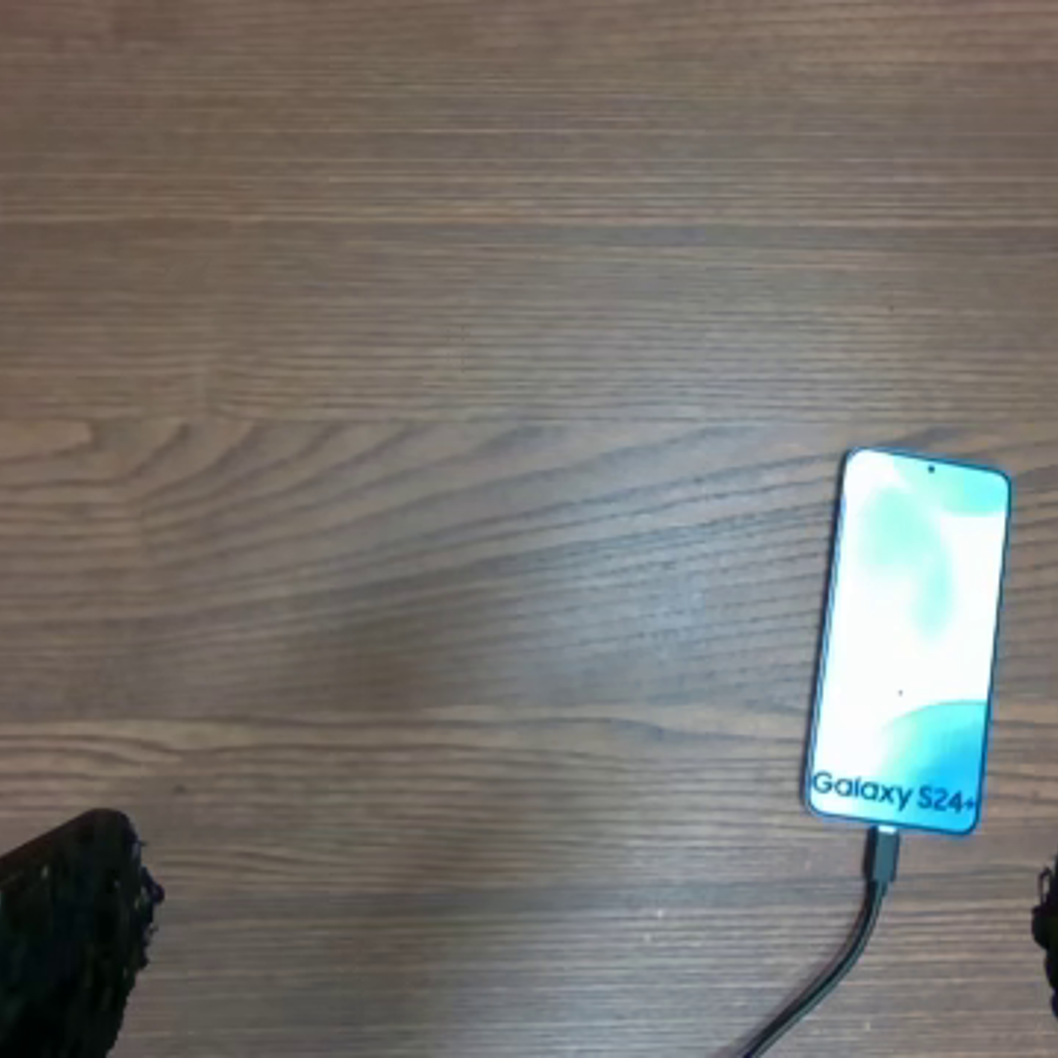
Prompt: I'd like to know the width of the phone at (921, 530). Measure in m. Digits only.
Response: 0.074

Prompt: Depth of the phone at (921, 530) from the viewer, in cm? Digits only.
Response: 41.3

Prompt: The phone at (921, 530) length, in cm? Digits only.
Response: 15.6

